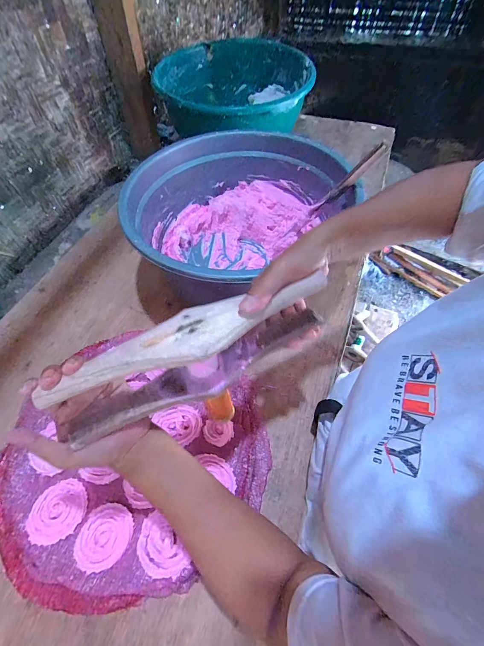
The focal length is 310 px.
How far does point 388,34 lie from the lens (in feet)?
5.107

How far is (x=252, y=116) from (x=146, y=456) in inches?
30.38

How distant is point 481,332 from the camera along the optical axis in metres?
0.239

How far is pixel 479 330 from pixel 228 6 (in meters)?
1.713

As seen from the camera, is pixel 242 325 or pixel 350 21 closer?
pixel 242 325

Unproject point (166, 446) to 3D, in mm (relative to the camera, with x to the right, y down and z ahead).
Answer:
(-82, 134, 332)

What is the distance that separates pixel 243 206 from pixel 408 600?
678 millimetres

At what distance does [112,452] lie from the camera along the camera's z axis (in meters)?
0.307

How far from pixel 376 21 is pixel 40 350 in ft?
7.084

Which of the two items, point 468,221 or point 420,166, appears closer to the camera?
point 468,221

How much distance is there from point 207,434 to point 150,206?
0.448m

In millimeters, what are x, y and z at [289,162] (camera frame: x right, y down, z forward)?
(103, -346, 661)

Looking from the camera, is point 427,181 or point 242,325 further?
point 427,181

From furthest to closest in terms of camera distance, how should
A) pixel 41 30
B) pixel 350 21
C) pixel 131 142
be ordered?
pixel 350 21 → pixel 131 142 → pixel 41 30

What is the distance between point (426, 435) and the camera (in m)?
0.242

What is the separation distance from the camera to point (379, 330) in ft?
4.152

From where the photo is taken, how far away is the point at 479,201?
0.308m

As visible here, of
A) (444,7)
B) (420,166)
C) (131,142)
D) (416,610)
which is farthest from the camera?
(420,166)

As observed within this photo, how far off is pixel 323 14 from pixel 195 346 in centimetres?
208.8

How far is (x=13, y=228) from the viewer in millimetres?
755

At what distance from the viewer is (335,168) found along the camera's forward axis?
1.933ft

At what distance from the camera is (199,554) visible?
29.2cm

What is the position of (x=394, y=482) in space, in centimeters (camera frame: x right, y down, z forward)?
(11.9, 12.4, 23.8)
